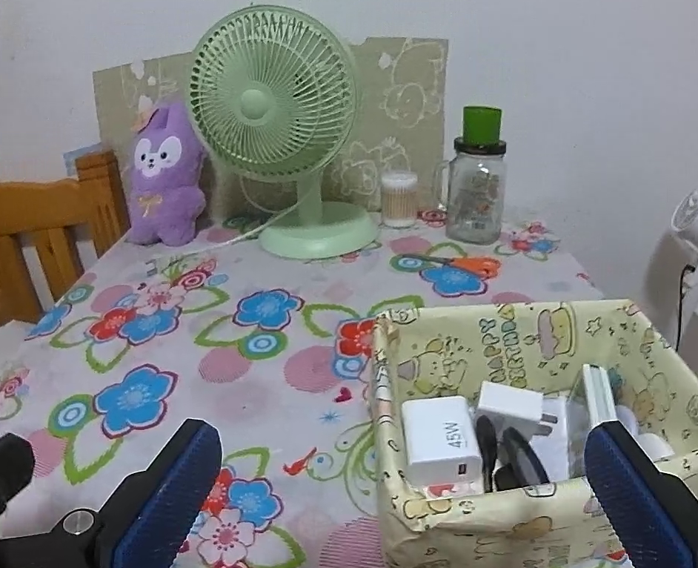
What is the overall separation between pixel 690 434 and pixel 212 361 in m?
0.397

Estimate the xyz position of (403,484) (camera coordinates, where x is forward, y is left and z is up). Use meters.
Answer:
(0.182, -0.022, -0.086)

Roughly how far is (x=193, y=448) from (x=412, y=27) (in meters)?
0.675

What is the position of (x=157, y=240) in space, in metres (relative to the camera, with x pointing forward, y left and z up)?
(0.684, 0.308, 0.070)

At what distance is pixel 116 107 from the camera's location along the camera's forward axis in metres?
0.674

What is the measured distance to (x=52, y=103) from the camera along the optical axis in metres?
0.663

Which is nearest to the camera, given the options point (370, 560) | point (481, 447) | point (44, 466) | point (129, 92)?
point (370, 560)

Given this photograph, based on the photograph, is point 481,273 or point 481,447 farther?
point 481,273

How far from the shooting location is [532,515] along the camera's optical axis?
0.538ft

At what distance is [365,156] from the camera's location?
27.92 inches

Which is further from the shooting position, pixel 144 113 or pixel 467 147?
pixel 144 113

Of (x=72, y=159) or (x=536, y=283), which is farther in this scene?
(x=72, y=159)

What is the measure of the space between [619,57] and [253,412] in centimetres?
74.8

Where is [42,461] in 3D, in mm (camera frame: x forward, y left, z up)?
(305, 268, -146)

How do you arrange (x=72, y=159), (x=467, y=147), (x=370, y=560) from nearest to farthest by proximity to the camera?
1. (x=370, y=560)
2. (x=467, y=147)
3. (x=72, y=159)

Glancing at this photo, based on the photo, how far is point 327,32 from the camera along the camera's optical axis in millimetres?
433

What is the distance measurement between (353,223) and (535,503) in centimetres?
51.1

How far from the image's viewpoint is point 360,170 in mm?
721

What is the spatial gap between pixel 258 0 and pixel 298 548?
69.5 cm

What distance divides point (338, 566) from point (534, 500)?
5.33 inches

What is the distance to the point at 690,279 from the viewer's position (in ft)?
2.009

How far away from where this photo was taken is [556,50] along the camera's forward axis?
0.601m

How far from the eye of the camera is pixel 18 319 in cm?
85.0
